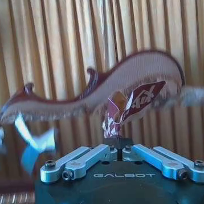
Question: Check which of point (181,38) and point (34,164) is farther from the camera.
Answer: point (181,38)

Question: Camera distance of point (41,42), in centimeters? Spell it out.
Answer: two hundred forty-five centimetres

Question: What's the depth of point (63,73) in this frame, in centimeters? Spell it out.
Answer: two hundred forty-nine centimetres

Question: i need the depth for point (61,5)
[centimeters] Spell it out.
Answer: two hundred thirty-eight centimetres

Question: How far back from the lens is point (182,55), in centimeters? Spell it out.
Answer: two hundred forty-six centimetres

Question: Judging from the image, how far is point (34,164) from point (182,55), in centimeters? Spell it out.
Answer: two hundred thirty-five centimetres

